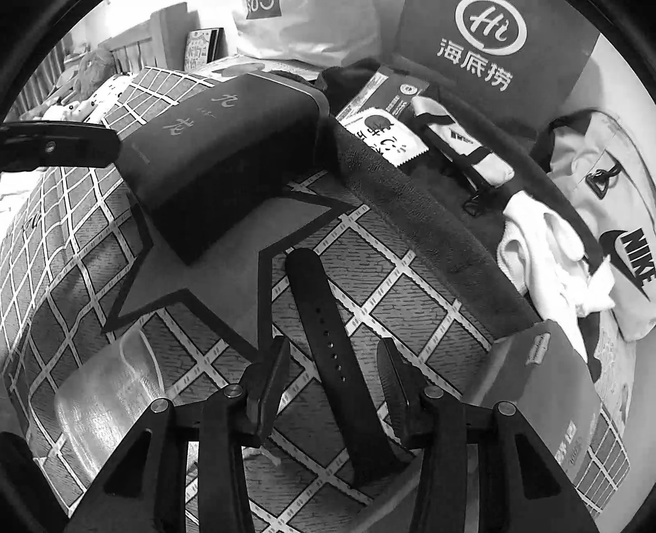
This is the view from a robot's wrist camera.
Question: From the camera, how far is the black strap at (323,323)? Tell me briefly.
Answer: Roughly 130 mm.

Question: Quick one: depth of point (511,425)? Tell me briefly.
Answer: Depth: 53 mm.

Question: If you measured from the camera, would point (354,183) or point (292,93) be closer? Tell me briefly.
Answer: The nearer one is point (292,93).

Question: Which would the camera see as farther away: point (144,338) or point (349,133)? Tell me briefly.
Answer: It's point (349,133).

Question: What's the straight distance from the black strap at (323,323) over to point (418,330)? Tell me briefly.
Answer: The distance is about 54 mm.

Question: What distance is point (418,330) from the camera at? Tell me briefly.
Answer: Around 136 mm.

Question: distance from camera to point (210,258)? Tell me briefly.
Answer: Around 135 mm.

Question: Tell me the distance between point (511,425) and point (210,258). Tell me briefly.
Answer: roughly 161 mm

